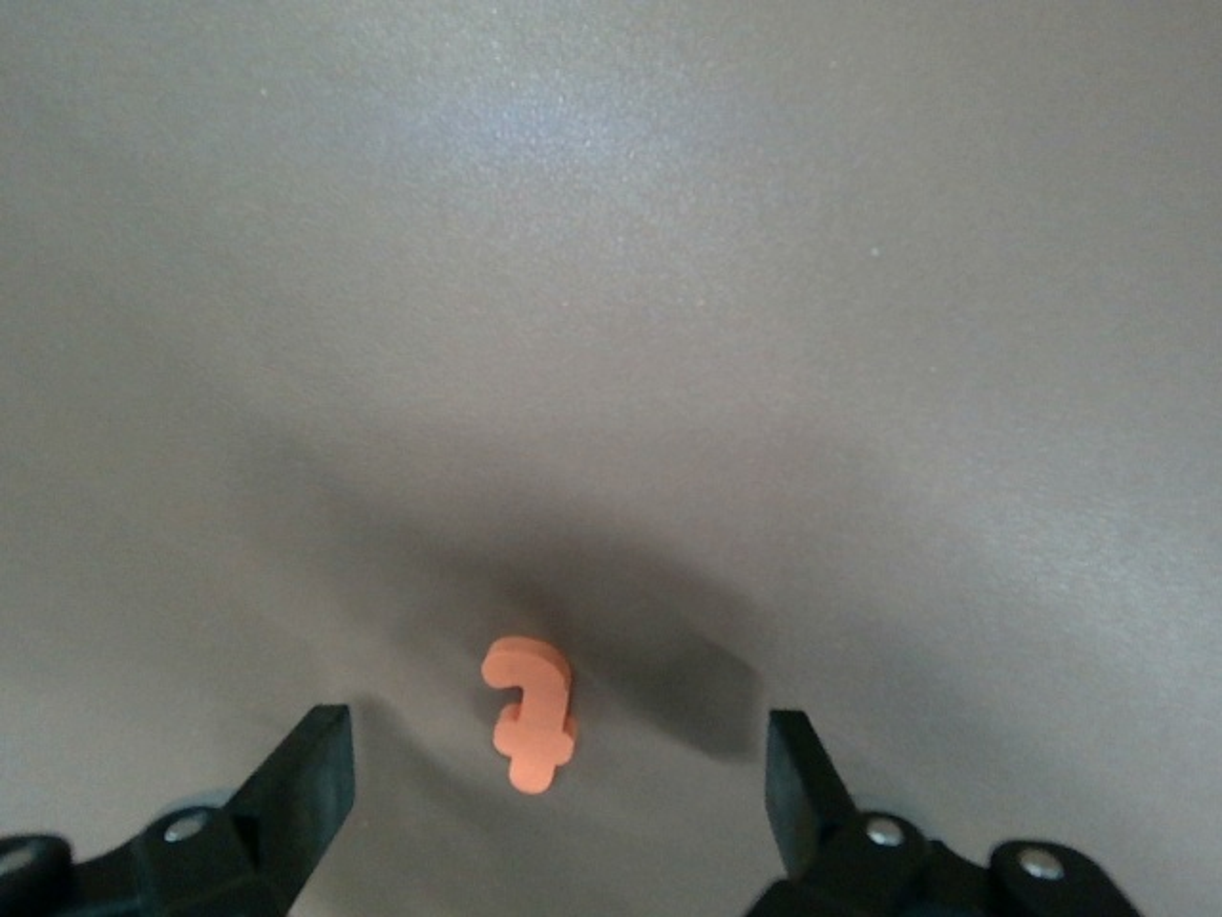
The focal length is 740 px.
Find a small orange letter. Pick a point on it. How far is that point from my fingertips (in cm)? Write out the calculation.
Where the fingertips would meet: at (567, 730), depth ≈ 16.4 cm
Small orange letter: at (537, 730), depth ≈ 14.9 cm
Ahead = object depth − fingertip depth = 14.9 − 16.4 = -1.5 cm
Right of the fingertips ≈ -0.5 cm
Down from the fingertips ≈ -0.5 cm
Straight-line distance = √(ahead² + right² + down²) = √((-1.5)² + (-0.5)² + (-0.5)²) = 1.7 cm
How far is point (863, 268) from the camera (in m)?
0.140
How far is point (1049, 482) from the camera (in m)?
0.146
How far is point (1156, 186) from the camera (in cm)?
13.7
